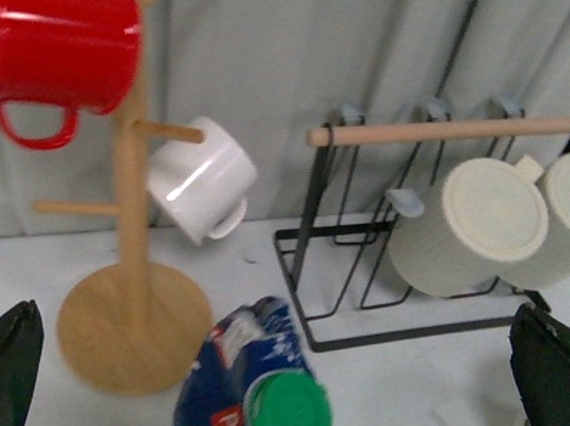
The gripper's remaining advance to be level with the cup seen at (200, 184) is 10 inches.
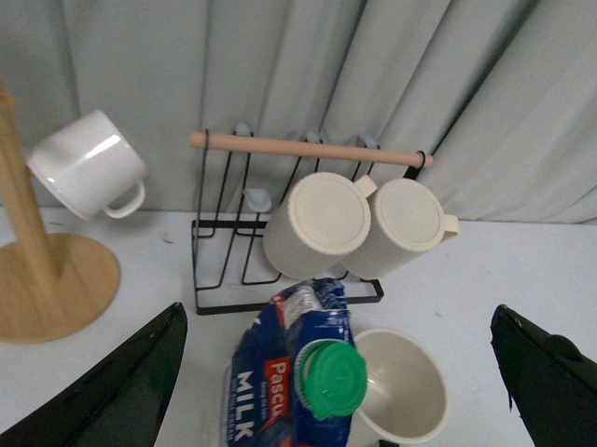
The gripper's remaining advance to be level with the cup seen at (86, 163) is 7 inches.
